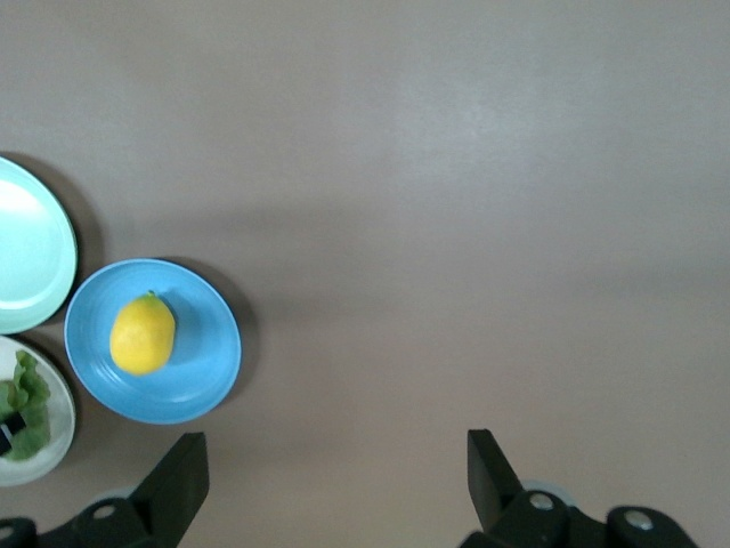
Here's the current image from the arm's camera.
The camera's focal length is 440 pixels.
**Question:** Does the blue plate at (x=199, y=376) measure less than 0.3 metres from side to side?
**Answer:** yes

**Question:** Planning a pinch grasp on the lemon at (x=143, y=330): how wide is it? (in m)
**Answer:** 0.075 metres

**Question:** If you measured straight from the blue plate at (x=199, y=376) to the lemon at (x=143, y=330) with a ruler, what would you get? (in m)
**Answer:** 0.097 metres

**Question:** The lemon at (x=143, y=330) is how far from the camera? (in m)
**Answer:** 0.451 metres

